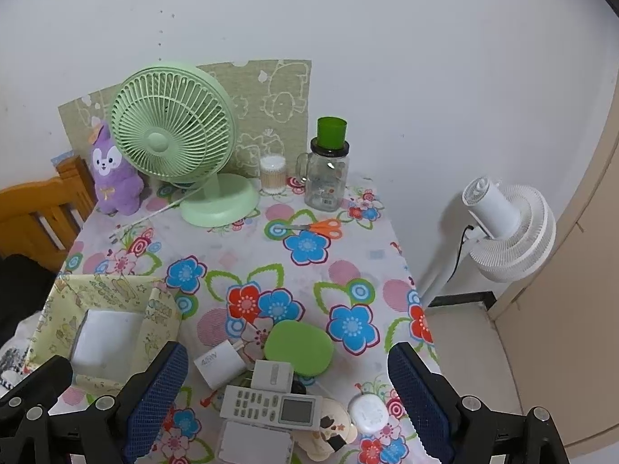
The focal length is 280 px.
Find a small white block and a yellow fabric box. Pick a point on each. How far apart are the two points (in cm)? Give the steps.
Small white block: at (274, 374), depth ≈ 31.9 cm
Yellow fabric box: at (109, 322), depth ≈ 37.8 cm
Offset across the image ≈ 27.5 cm
Depth offset = 37.8 - 31.9 = 5.9 cm
Distance = sqrt(offset across the image^2 + depth offset^2) = sqrt(27.5^2 + 5.9^2) = 28.1 cm
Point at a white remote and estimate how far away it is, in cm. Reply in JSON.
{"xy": [272, 408], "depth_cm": 29.8}
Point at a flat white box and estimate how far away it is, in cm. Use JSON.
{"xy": [256, 447], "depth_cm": 26.3}
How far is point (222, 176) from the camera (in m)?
0.598
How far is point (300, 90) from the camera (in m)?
0.482
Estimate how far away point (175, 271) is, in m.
0.456
